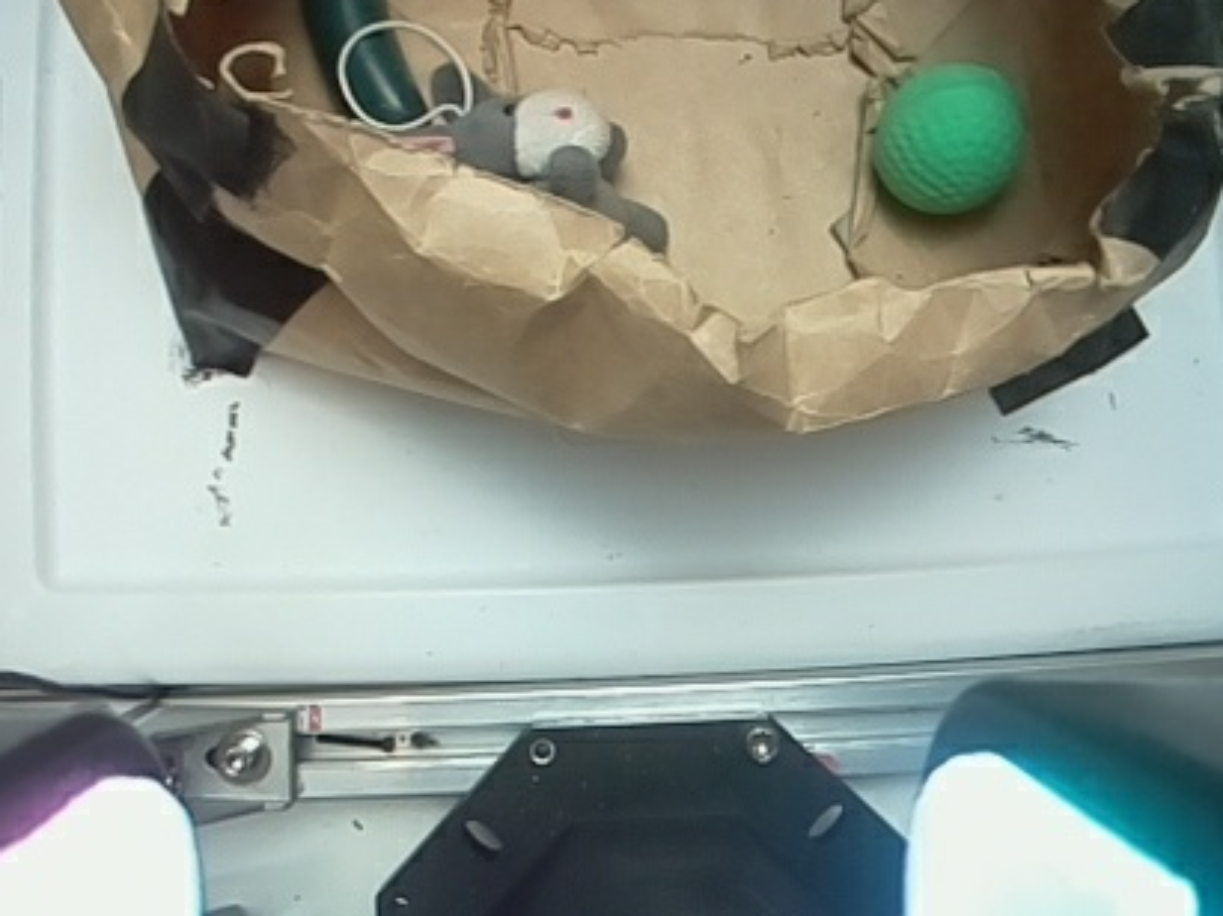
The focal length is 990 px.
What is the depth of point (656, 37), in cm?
30.1
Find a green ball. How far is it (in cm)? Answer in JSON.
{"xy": [947, 135], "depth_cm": 27.0}
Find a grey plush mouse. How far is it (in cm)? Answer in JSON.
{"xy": [540, 141], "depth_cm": 25.3}
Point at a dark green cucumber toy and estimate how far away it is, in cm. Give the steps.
Position in the image: (355, 22)
Opposite edges: (310, 41), (389, 14)
Span in the image = √((389 - 310)² + (41 - 14)²) = 83 px
True span ≈ 2.4 cm
Depth = focal length · true span / span in the image = 990 · 2.4 / 83 = 28.6 cm
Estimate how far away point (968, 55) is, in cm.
29.4
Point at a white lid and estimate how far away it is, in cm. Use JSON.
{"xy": [596, 548], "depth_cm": 29.2}
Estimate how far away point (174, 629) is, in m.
0.292
